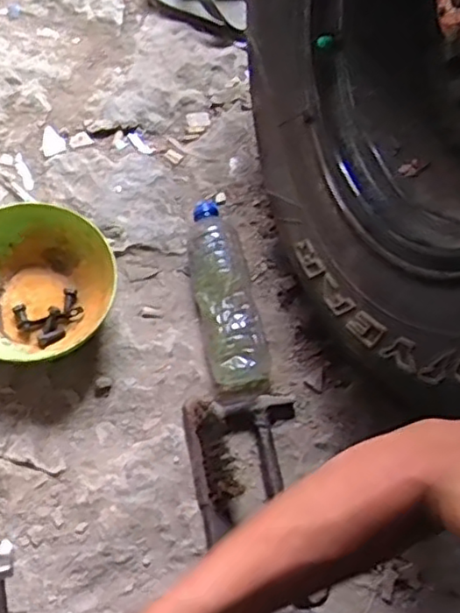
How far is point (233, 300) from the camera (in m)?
0.742
